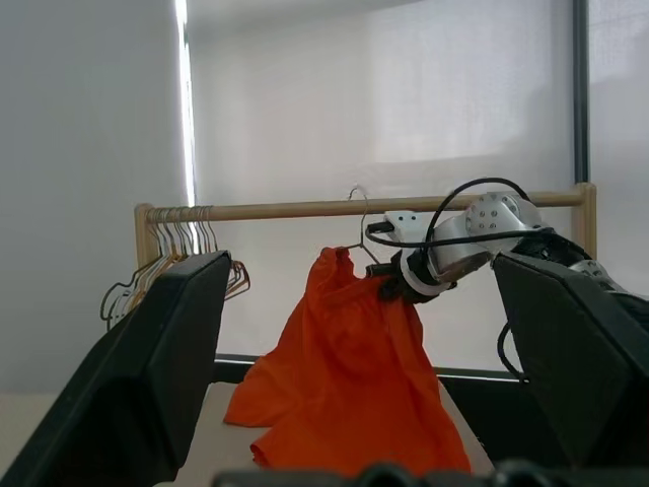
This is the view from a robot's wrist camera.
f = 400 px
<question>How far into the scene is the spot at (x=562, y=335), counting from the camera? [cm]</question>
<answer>7.6 cm</answer>
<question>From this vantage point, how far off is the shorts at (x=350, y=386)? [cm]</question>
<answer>52.6 cm</answer>
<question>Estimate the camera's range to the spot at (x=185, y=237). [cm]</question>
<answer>78.7 cm</answer>
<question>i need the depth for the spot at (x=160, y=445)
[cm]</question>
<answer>6.9 cm</answer>
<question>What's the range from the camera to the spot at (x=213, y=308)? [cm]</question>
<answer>9.0 cm</answer>
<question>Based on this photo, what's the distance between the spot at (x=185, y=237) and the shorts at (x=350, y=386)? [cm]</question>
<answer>45.0 cm</answer>
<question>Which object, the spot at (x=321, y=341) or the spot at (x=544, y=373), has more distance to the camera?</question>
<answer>the spot at (x=321, y=341)</answer>
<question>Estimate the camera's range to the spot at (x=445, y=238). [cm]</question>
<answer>42.3 cm</answer>
